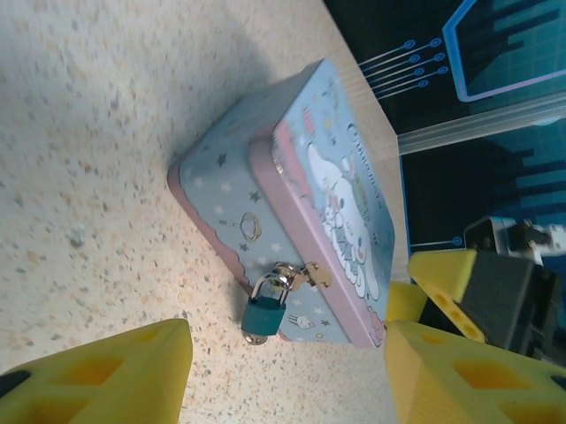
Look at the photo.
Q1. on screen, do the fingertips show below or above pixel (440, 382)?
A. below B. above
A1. B.

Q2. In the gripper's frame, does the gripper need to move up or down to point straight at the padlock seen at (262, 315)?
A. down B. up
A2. A.

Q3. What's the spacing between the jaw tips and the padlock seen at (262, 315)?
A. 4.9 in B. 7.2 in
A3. A.

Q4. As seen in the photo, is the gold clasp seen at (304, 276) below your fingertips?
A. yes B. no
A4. B.

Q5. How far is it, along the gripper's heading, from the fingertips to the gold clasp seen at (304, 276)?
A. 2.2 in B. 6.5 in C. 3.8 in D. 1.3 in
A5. C.

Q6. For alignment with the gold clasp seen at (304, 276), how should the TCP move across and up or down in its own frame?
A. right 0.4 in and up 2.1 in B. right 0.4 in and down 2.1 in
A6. B.

